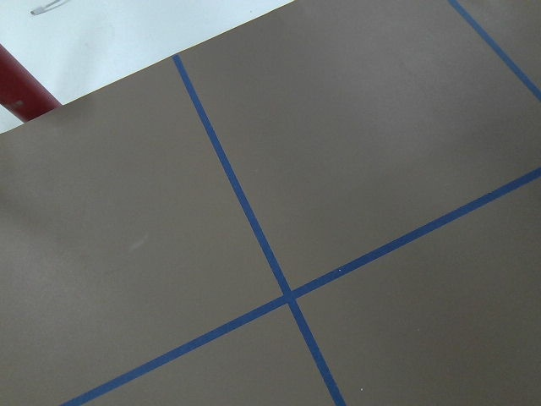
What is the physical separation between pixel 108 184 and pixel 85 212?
47mm

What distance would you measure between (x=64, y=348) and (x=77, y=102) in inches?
13.55

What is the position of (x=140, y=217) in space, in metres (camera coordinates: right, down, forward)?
(-0.167, 0.017, 0.506)

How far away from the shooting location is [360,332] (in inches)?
16.93

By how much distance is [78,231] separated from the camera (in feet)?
1.67

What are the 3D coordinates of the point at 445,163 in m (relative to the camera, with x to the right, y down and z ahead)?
(0.217, -0.051, 0.485)

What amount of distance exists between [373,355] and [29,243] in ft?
1.47

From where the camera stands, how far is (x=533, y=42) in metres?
0.53

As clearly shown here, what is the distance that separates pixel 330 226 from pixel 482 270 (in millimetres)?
175

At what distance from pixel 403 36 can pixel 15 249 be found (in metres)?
0.60

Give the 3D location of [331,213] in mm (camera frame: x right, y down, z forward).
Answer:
(75, 11, 480)

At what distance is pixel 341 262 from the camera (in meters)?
0.46

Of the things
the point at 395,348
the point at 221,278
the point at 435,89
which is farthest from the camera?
the point at 435,89

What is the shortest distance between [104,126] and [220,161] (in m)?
0.18

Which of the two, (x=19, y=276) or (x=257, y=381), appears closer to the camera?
(x=257, y=381)

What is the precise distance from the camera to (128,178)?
527mm

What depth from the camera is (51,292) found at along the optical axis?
1.590 ft

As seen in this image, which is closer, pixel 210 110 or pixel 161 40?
pixel 210 110

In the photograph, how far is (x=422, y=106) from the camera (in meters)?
0.52

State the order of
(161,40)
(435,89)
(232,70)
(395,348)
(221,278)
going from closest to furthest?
(395,348) < (221,278) < (435,89) < (232,70) < (161,40)

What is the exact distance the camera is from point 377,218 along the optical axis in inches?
18.55

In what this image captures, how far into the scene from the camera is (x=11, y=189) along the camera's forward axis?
541mm

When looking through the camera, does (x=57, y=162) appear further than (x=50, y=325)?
Yes
